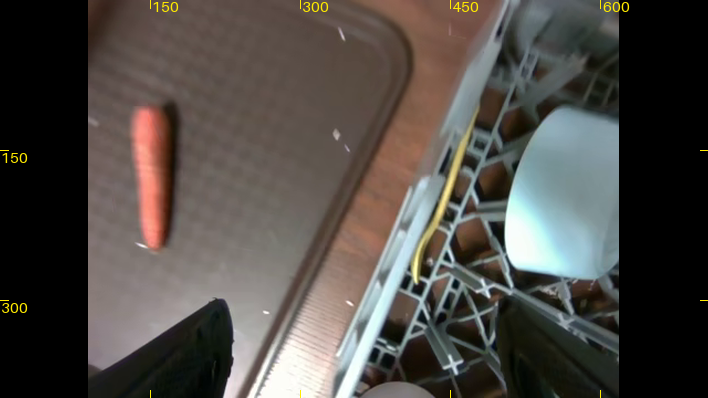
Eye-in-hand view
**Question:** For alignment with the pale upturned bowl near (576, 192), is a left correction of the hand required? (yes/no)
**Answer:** No

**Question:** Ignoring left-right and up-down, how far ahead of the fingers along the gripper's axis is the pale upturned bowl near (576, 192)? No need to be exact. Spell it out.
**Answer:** One hundred thirteen millimetres

